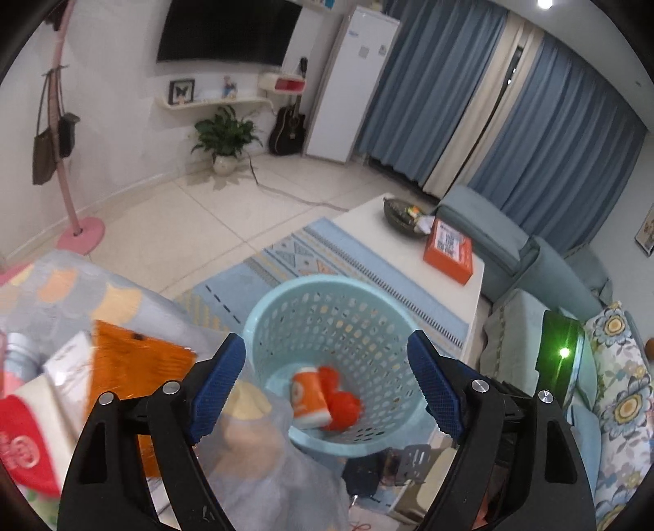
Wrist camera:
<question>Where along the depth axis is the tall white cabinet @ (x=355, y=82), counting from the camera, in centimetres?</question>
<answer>roughly 186.3 centimetres</answer>
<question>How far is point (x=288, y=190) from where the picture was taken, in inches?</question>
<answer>roughly 73.1 inches</answer>
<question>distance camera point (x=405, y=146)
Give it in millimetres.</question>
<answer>roughly 2314 millimetres</answer>
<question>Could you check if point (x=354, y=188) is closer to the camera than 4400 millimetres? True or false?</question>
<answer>true</answer>
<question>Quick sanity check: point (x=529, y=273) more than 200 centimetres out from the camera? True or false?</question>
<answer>false</answer>
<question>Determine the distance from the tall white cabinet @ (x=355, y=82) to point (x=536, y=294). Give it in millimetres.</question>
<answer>roughly 2272 millimetres</answer>
